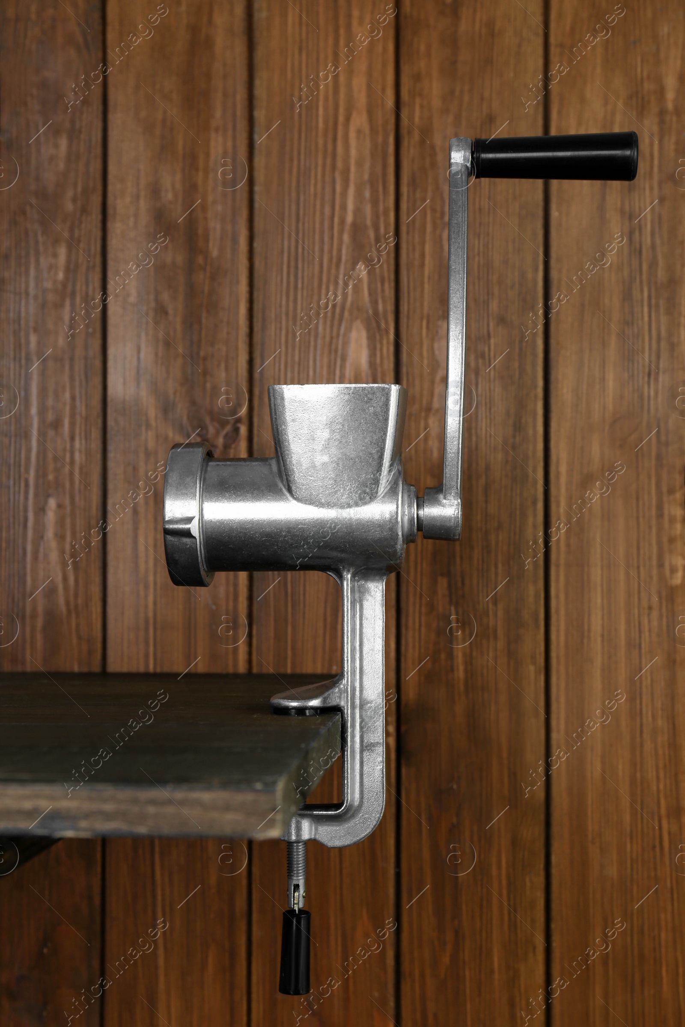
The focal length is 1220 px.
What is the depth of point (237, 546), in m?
0.586
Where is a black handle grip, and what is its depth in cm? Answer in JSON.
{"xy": [559, 156], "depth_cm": 59.8}
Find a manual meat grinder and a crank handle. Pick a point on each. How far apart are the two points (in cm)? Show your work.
Manual meat grinder: pixel (354, 509), depth ≈ 58.2 cm
Crank handle: pixel (500, 165), depth ≈ 60.3 cm
Offset in the image plane ≈ 18.4 cm
Depth offset = 60.3 - 58.2 = 2.1 cm
Total distance = √(offset in the image plane² + depth offset²) = √(18.4² + 2.1²) = 18.5 cm
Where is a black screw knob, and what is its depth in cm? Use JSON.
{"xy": [295, 953], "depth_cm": 58.0}
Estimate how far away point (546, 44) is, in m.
0.777
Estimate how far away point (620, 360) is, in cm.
76.9
